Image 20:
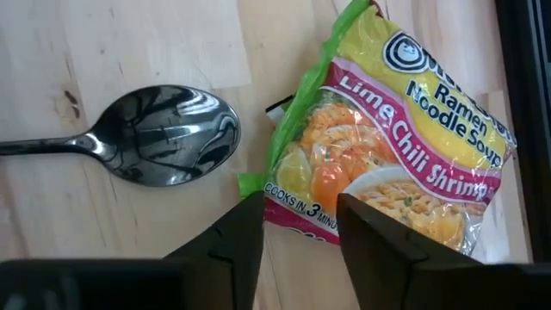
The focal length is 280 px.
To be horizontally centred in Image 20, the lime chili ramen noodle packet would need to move left.
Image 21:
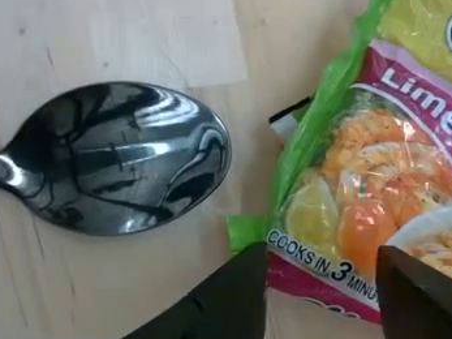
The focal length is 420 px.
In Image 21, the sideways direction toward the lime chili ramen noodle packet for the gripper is right.
